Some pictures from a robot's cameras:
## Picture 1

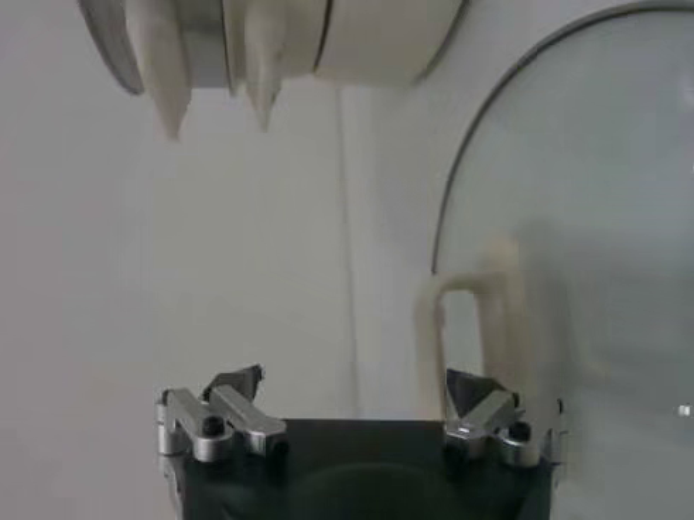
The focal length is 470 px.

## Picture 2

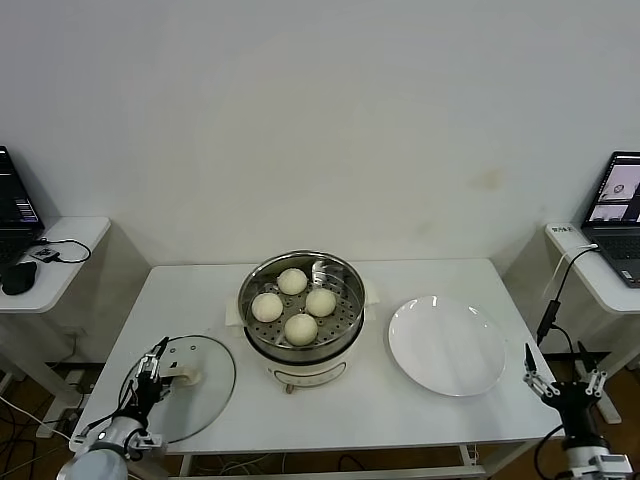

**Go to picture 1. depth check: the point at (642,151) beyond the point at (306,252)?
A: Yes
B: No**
B

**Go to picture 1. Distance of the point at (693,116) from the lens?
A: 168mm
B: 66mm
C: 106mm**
A

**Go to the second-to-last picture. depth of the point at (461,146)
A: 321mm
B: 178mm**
A

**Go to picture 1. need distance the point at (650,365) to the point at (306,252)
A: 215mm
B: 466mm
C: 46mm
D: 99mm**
B

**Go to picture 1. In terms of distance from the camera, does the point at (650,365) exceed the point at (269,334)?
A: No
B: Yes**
A

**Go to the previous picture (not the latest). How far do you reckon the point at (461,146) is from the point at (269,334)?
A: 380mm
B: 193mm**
A

